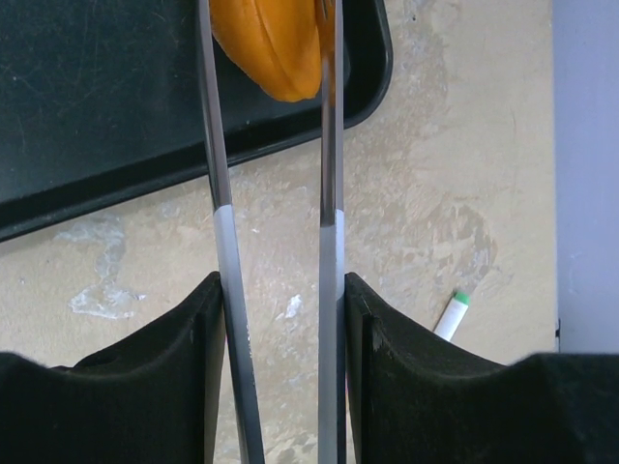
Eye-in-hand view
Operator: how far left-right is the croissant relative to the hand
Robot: 0.008m to the left
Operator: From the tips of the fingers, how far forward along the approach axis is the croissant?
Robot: around 0.087m
